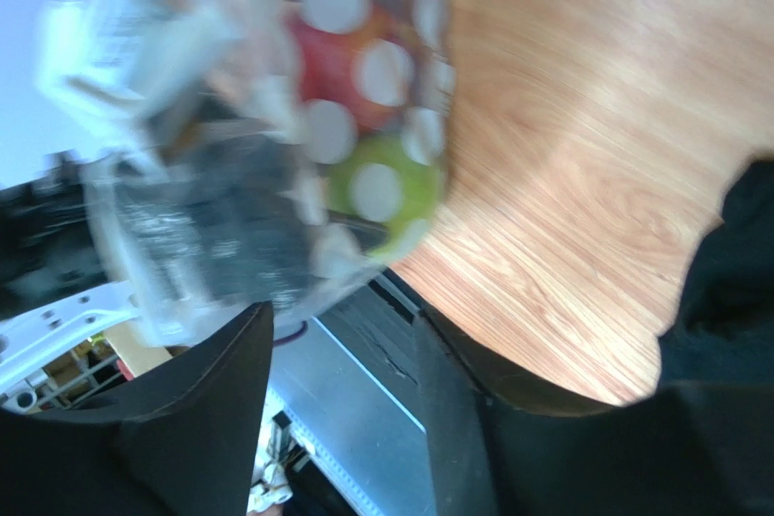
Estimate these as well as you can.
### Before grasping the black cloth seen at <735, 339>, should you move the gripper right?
Yes

